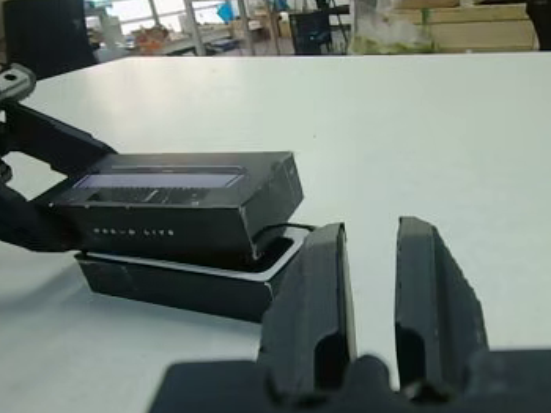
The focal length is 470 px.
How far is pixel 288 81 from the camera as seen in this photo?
0.654 meters

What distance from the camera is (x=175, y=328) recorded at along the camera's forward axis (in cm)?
20.6

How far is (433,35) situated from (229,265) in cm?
272.7

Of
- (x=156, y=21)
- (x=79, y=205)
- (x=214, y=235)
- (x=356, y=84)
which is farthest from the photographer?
(x=156, y=21)

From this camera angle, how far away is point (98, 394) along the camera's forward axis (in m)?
0.179

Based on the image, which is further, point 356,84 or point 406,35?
point 406,35

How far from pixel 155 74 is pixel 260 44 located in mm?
3474

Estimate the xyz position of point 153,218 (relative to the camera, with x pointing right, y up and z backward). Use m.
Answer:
(-0.050, -0.006, -0.214)

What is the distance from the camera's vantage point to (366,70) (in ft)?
2.156

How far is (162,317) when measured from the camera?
214mm

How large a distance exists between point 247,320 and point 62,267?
126 mm

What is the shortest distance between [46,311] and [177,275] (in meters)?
0.071

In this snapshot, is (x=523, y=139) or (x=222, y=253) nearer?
(x=222, y=253)

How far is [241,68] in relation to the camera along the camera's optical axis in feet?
2.596

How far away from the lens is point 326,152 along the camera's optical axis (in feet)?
1.220

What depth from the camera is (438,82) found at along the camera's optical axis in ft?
1.724

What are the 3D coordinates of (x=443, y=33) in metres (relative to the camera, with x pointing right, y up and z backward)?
(0.918, 0.958, -2.545)

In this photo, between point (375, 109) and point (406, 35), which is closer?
point (375, 109)

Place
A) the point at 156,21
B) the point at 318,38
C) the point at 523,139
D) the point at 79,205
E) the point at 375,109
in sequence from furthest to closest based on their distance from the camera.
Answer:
the point at 156,21, the point at 318,38, the point at 375,109, the point at 523,139, the point at 79,205

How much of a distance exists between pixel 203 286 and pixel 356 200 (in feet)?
0.390

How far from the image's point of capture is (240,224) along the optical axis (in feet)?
0.644

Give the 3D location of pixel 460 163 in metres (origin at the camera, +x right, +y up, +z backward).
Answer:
(0.125, 0.031, -0.306)

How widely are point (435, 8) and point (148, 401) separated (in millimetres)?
2785
